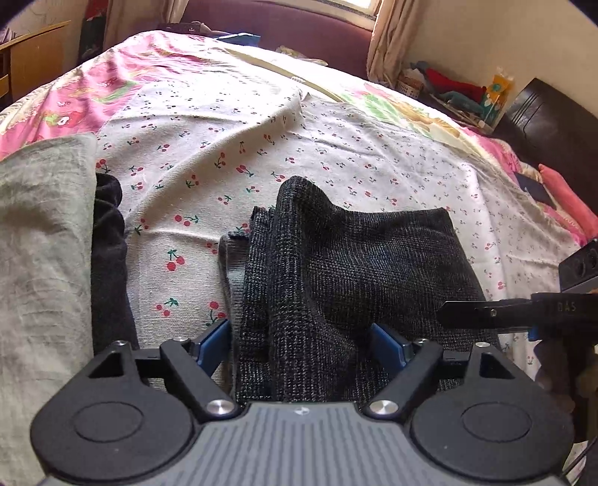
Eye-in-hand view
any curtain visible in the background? yes, near the window
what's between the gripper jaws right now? dark grey checked folded cloth
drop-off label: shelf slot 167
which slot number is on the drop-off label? The label says slot 167.
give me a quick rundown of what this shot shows A two-jaw gripper is at a dark grey checked folded cloth on a bed with a white cherry-print sheet, with other folded fabric on the left and a curtain and window behind.
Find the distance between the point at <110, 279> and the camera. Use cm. 12.1
